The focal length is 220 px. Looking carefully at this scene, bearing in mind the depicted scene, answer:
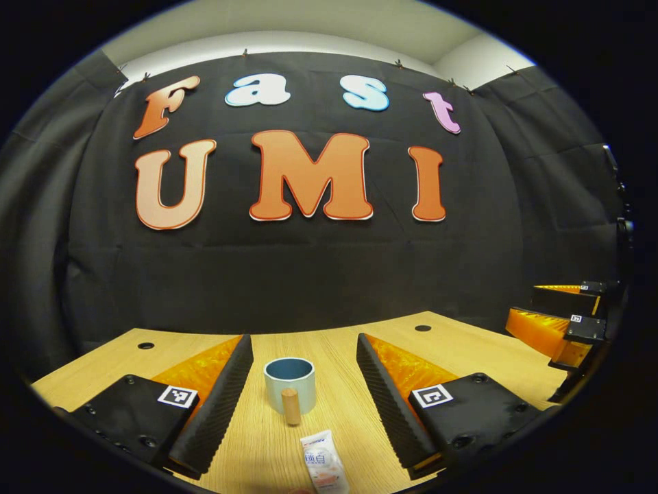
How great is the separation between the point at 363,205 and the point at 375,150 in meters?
0.275

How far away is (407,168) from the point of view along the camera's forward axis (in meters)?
0.811

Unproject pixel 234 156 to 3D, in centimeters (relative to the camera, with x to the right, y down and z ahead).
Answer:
(-31.8, -36.3, 65.2)

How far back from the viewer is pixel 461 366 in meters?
0.313

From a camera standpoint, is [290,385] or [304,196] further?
[304,196]

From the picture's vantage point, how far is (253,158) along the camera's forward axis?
66.7cm

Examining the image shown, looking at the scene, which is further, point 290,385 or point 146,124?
point 146,124

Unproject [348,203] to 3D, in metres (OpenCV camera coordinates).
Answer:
(0.070, -0.172, 0.751)

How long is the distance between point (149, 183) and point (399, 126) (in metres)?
1.064

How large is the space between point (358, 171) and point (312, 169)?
169mm

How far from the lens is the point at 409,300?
74.8 centimetres

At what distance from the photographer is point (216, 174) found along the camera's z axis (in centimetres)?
64.1

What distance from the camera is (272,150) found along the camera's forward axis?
2.262ft

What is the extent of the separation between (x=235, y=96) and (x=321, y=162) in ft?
1.790

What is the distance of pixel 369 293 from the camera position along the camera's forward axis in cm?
71.5

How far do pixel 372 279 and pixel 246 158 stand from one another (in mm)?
635

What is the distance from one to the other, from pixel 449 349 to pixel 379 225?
51.1 centimetres

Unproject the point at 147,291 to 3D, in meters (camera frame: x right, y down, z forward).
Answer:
(-0.566, 0.162, 0.503)

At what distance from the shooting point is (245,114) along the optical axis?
26.51 inches

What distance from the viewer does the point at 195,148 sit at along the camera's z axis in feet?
2.013
